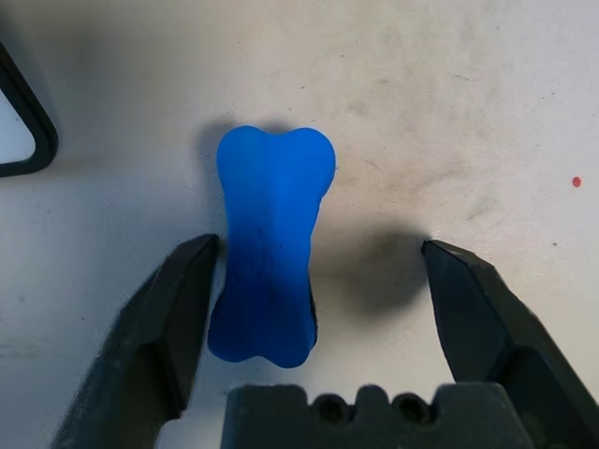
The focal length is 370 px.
### Along the viewing direction, how far away is the eraser at [270, 245], in inches?
4.1 in

### What is the distance between the camera and pixel [170, 58], in inches?
4.4 in

### is the camera less than 10 in away from pixel [421, 155]
Write 1 for yes and 0 for no.
1

### I'd like the distance from the camera to pixel [168, 338]. Give it in inches.
3.1 in

### distance camera pixel [446, 69]
Give it in inches.
4.4 in

